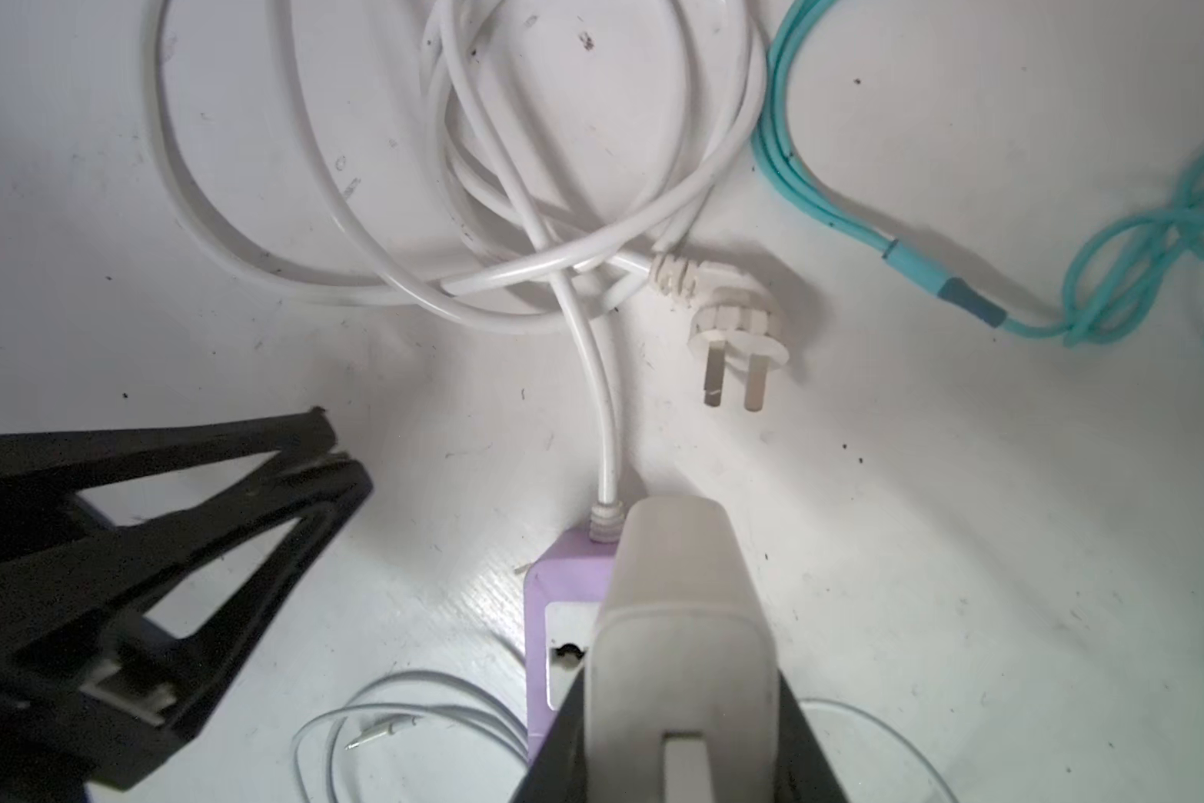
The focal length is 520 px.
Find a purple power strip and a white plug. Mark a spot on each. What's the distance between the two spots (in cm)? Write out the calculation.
Purple power strip: pixel (571, 570), depth ≈ 17.1 cm
White plug: pixel (736, 336), depth ≈ 16.7 cm
Difference in the image plane ≈ 9.0 cm
Depth difference = 17.1 − 16.7 = 0.4 cm
Total distance = √(difference in the image plane² + depth difference²) = √(9.0² + 0.4²) = 9.0 cm
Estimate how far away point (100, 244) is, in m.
0.219
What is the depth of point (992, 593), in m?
0.188
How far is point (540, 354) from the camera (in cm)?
20.2
